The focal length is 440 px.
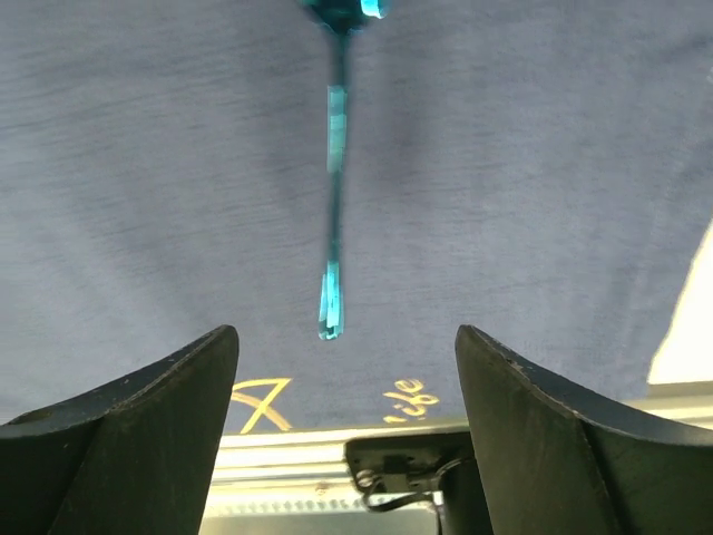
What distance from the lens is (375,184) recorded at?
0.18m

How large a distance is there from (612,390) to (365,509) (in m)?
0.24

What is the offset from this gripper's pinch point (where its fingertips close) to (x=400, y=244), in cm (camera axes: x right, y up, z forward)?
(2.4, 3.3, 5.5)

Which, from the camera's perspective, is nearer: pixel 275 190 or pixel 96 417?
pixel 96 417

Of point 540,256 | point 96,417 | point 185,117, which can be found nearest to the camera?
point 96,417

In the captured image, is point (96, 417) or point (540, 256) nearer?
point (96, 417)

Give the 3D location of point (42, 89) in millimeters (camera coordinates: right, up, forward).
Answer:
(-118, 68, 162)

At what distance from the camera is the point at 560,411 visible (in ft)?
0.25

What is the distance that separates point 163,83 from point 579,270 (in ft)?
0.66

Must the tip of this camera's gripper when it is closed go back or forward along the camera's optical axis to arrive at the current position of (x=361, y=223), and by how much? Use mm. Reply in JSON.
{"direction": "forward", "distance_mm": 48}

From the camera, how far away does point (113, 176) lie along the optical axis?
0.605 feet

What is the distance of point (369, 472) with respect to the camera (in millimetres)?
347

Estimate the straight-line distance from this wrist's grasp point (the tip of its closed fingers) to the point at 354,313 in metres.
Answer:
0.09

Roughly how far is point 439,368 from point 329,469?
15.3 cm

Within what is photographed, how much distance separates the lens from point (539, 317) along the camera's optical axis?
0.23 meters

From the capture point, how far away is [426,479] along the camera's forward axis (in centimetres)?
34.8

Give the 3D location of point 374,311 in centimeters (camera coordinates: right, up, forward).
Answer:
(1.0, -2.1, 23.3)

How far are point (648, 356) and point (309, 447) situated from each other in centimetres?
23.6

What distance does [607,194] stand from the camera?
0.606 feet

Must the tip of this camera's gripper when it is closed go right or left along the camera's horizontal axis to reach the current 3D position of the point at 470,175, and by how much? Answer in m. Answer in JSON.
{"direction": "right", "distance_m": 0.051}

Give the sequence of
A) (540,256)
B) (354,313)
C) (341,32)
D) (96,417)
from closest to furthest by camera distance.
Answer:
(96,417) → (341,32) → (540,256) → (354,313)

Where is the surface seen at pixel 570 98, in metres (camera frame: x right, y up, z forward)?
(0.079, 0.064, 0.160)

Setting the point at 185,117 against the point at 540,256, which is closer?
the point at 185,117

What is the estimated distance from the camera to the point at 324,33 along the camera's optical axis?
5.85 inches

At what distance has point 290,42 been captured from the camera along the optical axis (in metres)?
0.15

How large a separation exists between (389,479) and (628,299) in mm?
231

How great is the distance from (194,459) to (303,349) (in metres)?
0.15
